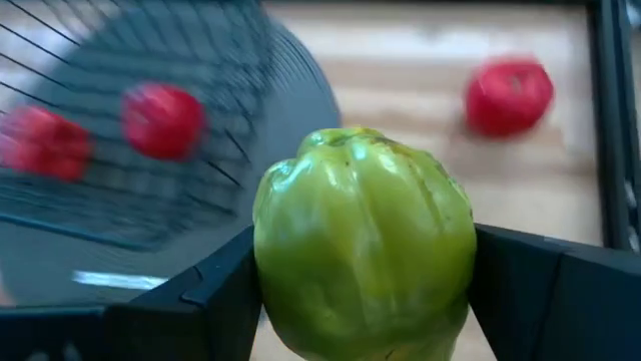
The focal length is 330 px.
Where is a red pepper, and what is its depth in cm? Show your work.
Position in the image: (511, 90)
Edge pixels: (509, 59), (509, 135)
Span in the image = 135 - 59 = 76 px
True span ~ 6.1 cm
Distance from the camera = focal length * true span / span in the image = 330 * 6.1 / 76 = 26.5 cm
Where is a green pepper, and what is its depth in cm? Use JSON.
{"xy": [366, 236], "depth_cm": 7.8}
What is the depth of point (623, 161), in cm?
26.7
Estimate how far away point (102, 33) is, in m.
0.372
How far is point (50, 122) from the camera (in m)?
0.288
